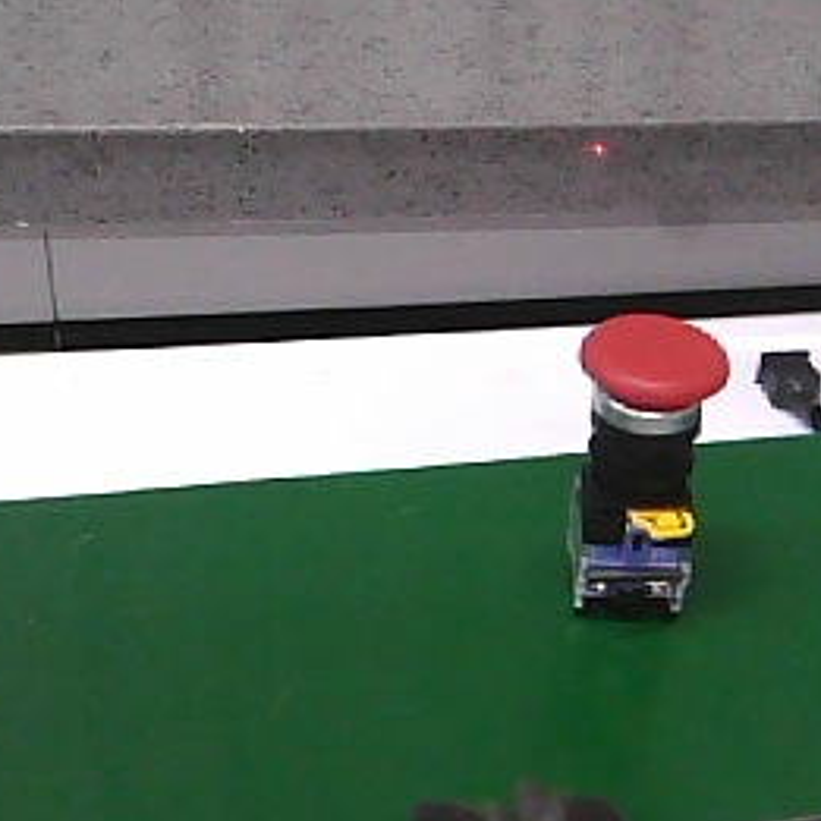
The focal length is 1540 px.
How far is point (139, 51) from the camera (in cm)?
60.1
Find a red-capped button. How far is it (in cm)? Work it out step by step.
Location: (649, 360)
Endpoints: (583, 363), (728, 363)
Span in the image = 728 - 583 = 145 px
True span ≈ 3.6 cm
Distance = focal length * true span / span in the image = 1540 * 3.6 / 145 = 38.2 cm
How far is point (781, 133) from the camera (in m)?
0.611
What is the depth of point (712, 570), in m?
0.437
